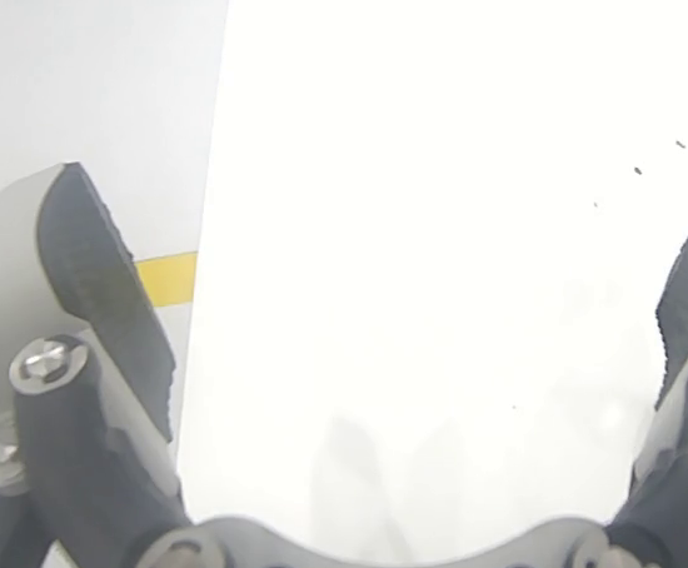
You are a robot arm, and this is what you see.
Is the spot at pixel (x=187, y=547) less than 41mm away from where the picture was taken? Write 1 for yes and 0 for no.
0
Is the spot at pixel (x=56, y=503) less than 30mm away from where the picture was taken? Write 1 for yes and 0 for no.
0
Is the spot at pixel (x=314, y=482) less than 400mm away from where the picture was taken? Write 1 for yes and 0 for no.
1
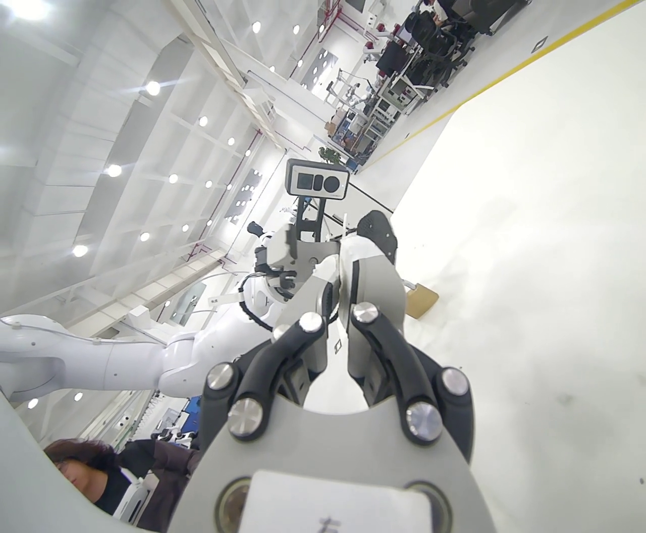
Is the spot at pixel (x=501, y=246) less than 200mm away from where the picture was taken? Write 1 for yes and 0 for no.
0
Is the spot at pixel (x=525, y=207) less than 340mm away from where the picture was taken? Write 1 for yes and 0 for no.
1
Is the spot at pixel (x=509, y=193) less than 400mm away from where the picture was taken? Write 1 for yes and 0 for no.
1
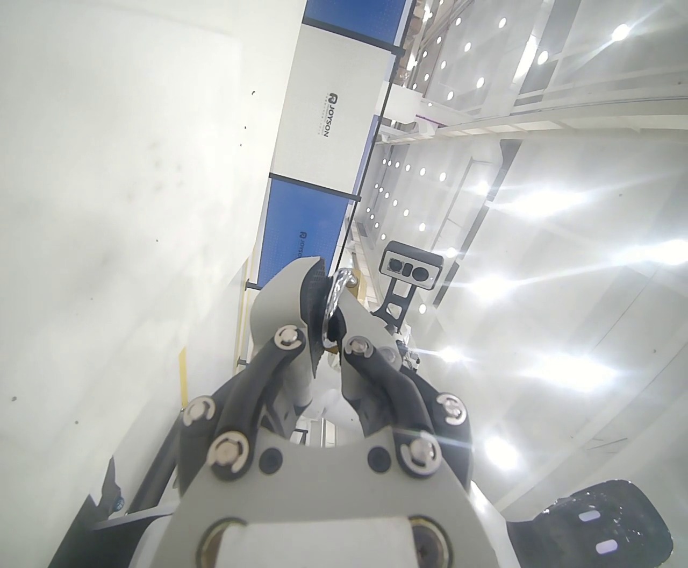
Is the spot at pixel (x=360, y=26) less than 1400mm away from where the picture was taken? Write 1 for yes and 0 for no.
0
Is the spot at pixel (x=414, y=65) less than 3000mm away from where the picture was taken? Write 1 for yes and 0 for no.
0
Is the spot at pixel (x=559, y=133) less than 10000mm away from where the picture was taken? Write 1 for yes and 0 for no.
1
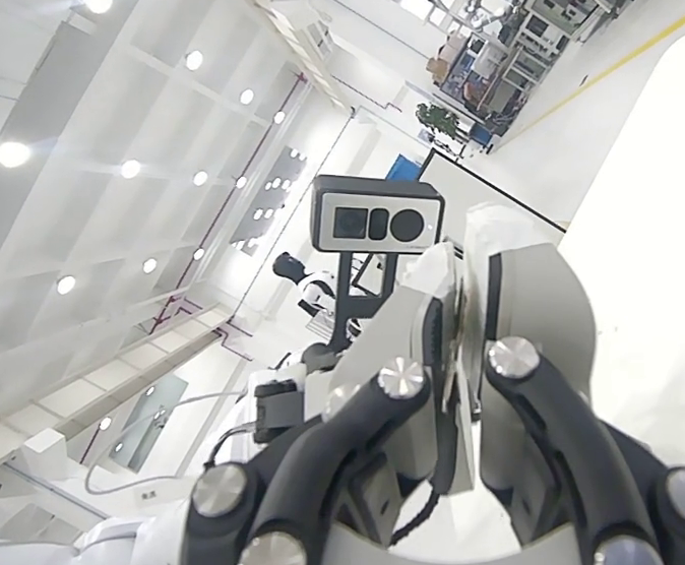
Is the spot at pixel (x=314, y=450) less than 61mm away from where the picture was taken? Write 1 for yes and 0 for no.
0
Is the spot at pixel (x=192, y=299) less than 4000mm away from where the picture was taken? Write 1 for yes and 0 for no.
0
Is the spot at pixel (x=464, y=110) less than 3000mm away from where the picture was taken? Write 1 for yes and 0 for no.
0
